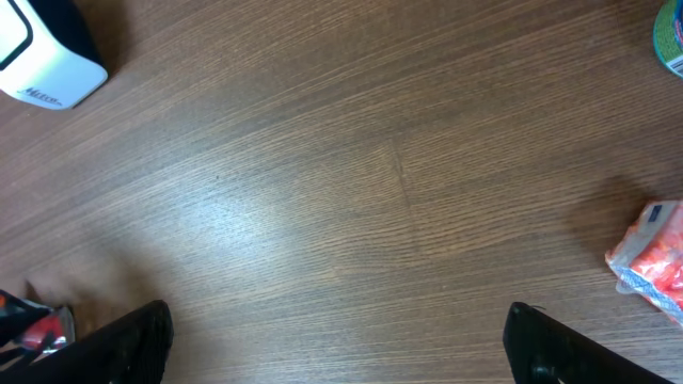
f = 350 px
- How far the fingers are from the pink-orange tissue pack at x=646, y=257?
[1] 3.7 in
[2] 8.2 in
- 2
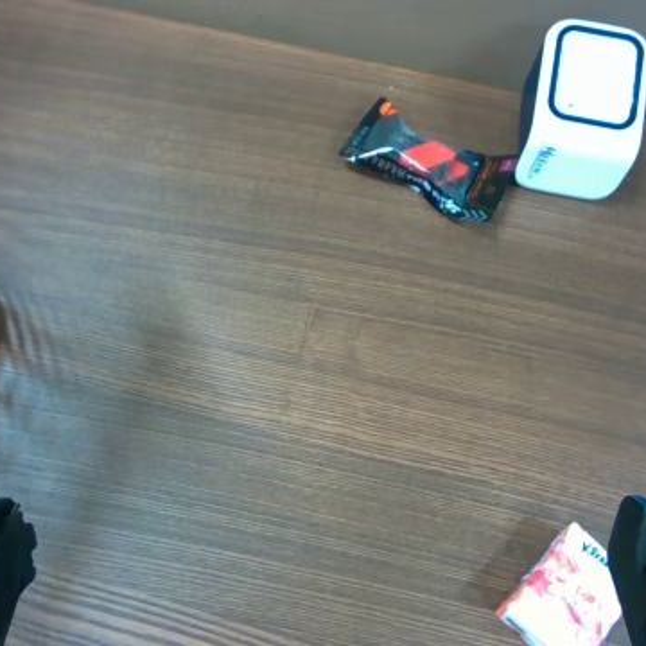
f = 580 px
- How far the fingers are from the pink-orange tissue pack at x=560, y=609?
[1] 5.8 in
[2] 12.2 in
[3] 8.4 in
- 2
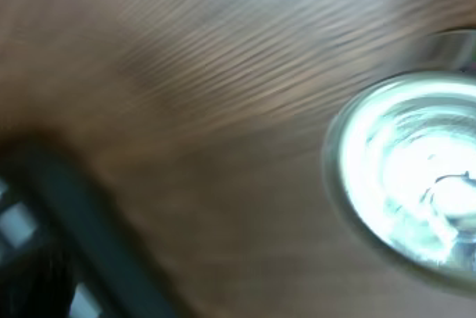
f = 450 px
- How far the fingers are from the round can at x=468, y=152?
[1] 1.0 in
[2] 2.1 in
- 2
